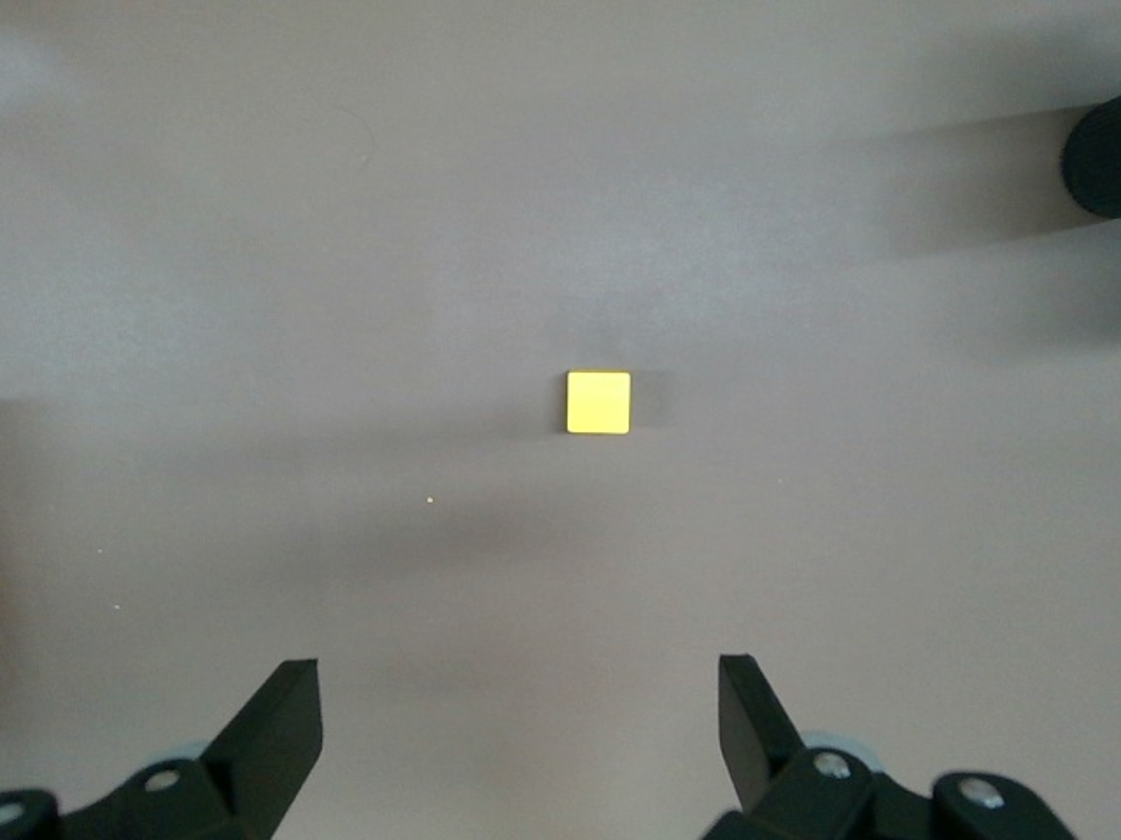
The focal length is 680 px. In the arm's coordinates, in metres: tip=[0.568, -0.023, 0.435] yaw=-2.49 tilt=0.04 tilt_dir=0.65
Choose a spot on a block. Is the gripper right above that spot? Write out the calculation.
Block: at (596, 403)
Where the gripper would land: (569, 432)
Offset right in the image ≈ 0.023 m
Offset up in the image ≈ 0.029 m
Image right, in the arm's axes = (cos(yaw), sin(yaw)) = (cos(-2.49), sin(-2.49)) = (-0.795, -0.606)
Image up, in the arm's axes = (-sin(yaw), cos(yaw)) = (0.606, -0.795)
Move = offset right × image right + offset up × image up = 0.023 × (-0.795, -0.606) + 0.029 × (0.606, -0.795) = (-0.001, -0.037) m
Goal = tip + move = (0.568, -0.023) + (-0.001, -0.037) = (0.567, -0.060) m
Distance to move = √((-0.001)² + (-0.037)²) = 0.037 m
Lined up (within 0.02 m)? 0.037 ≥ 0.02, so no
